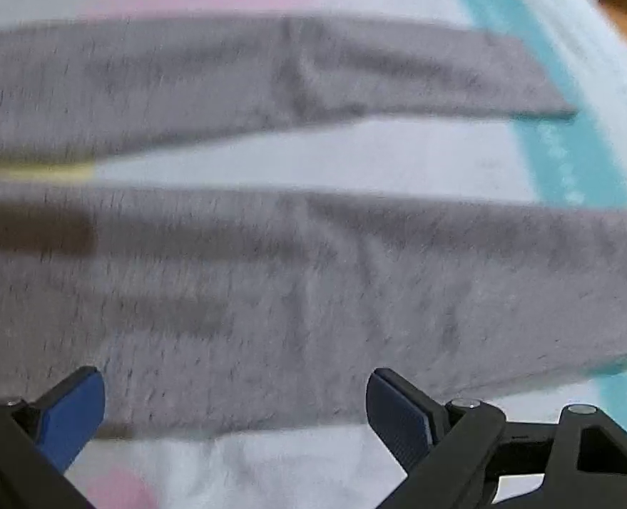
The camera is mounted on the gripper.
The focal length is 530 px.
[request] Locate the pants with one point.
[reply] (224, 272)
